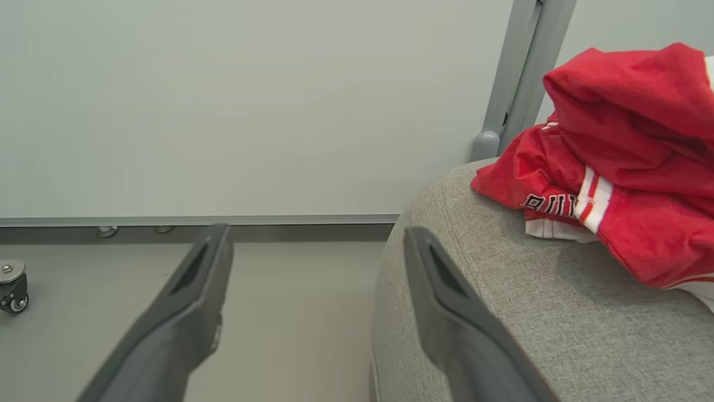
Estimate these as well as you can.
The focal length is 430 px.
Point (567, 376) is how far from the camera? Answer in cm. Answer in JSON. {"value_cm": 24}
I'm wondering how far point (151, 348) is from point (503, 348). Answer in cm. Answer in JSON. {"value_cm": 6}
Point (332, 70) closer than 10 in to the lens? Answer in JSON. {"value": false}
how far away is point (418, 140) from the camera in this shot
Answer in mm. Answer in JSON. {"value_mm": 692}
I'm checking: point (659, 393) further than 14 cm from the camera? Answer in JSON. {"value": true}
